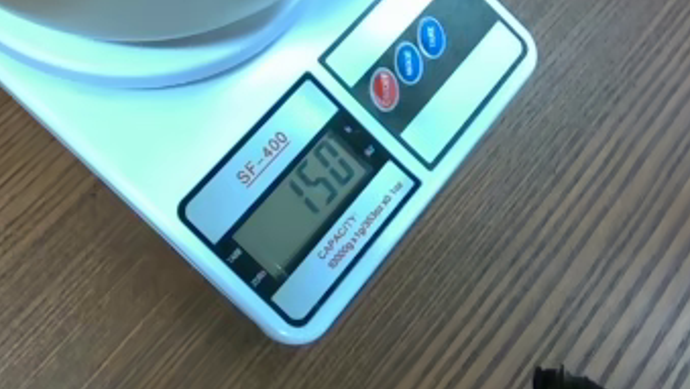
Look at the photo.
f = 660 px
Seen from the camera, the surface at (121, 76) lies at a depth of 7.8 inches.
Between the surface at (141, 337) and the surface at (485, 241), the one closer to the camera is the surface at (141, 337).
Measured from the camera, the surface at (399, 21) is 9.6 inches away.
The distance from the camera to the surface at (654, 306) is 10.7 inches.
